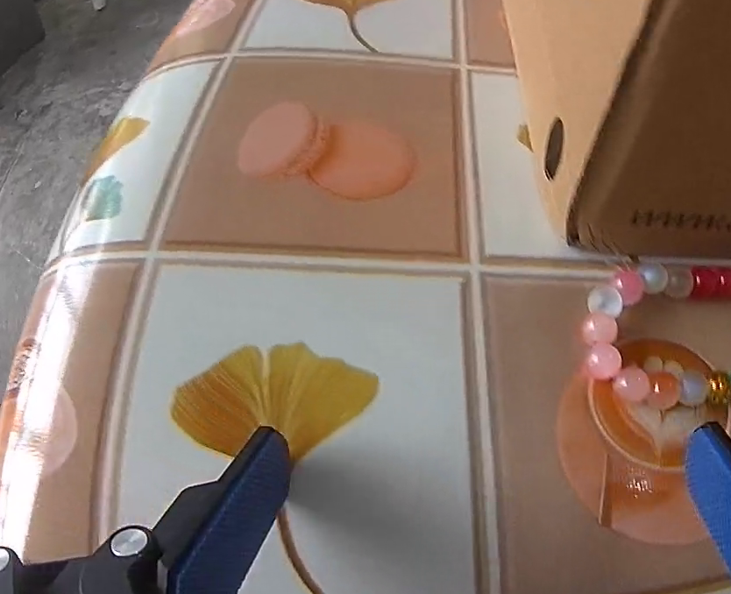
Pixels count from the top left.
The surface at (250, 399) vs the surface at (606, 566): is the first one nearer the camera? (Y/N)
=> N
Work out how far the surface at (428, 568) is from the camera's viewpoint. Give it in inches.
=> Maybe 4.2 in.
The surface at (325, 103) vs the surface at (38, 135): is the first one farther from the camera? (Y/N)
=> N
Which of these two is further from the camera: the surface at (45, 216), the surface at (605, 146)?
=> It's the surface at (45, 216).
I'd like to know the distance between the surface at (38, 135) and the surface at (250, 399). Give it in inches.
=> ~42.7 in
